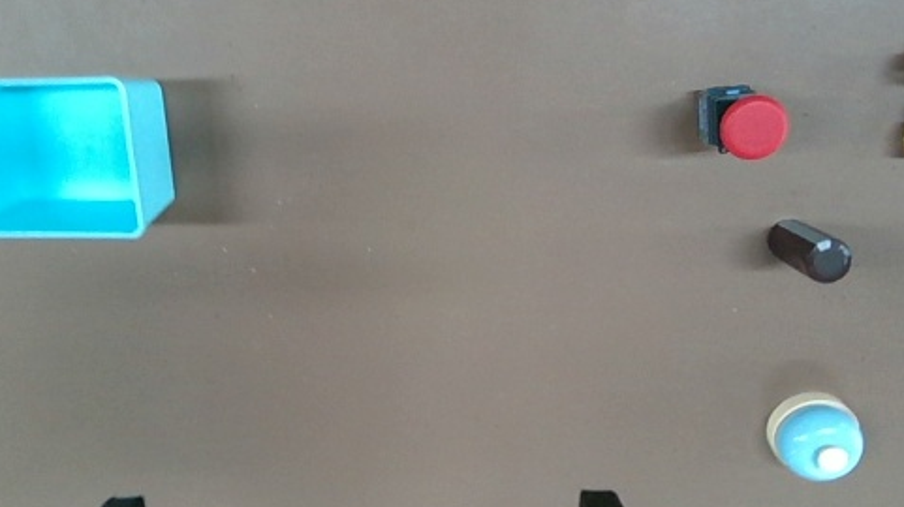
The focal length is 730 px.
Query: Imagine sliding the red button located at (756, 119) to where the light-blue bin located at (42, 156) is: how far left/right, up/down and forward/back does it go, by the camera's axes? I need it in meters. Positive means left and up and forward.
Result: [+0.493, -0.007, +0.137]
Query: Does the red button span less than 0.09 meters in width? Write 1 for yes and 0 for no.
Result: 1
